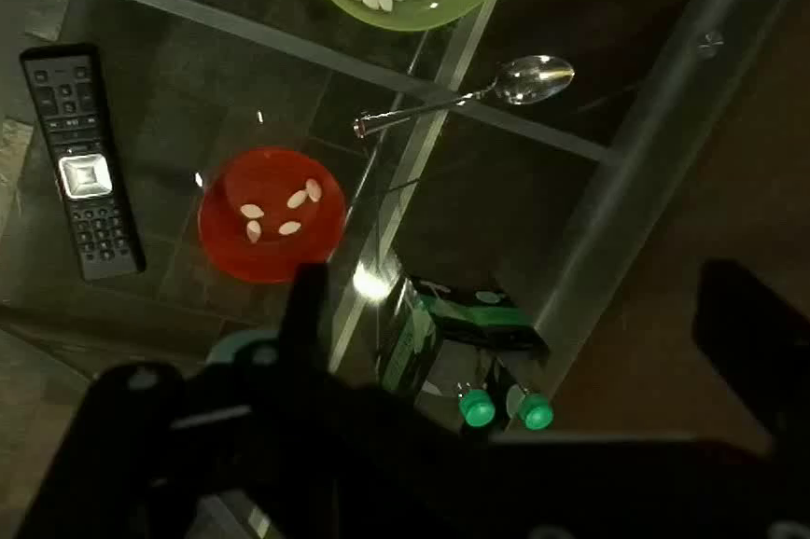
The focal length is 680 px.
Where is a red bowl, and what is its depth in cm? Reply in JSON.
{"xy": [265, 173], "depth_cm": 58.3}
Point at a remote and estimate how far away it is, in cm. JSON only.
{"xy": [62, 66], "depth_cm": 48.8}
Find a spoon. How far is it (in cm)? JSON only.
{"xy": [535, 76], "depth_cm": 60.5}
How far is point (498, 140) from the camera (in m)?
0.65
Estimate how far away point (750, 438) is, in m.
0.61
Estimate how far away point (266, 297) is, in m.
0.67
